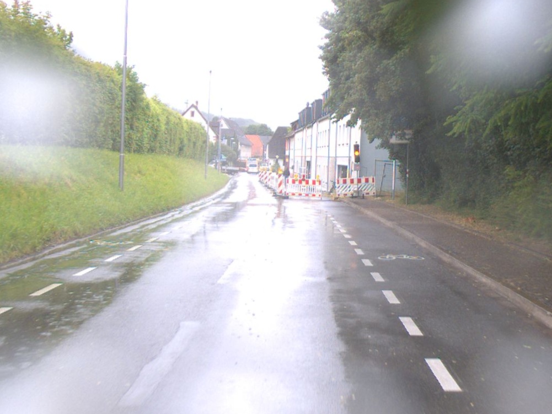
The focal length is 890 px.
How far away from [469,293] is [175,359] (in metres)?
4.93

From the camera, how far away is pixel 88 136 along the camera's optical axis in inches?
1496

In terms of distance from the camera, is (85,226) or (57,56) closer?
(85,226)

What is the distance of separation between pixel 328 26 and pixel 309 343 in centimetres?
3201

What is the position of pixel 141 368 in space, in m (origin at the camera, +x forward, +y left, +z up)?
(6.91, 1.01, -1.16)

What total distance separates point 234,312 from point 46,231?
8146 millimetres

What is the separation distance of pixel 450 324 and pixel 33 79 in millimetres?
22074

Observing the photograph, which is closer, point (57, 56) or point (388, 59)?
point (388, 59)

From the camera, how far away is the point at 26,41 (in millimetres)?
27437

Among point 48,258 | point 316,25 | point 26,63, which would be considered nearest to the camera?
point 48,258

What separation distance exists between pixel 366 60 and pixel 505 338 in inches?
803

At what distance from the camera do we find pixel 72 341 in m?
8.02

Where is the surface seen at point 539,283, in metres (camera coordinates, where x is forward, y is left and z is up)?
(11.03, -3.31, -0.91)

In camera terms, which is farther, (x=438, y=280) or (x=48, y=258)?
(x=48, y=258)

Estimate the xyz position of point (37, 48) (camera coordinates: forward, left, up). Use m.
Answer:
(28.34, 7.44, 4.74)

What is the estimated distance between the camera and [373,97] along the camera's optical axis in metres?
28.5

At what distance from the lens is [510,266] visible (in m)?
13.1

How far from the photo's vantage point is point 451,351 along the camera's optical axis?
7.46 m

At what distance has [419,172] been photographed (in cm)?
3811

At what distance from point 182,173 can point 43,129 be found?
2209 centimetres

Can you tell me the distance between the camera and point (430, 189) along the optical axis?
37.2 m

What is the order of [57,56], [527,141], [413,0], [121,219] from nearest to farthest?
[413,0] → [527,141] → [121,219] → [57,56]

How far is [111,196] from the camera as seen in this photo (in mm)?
25669
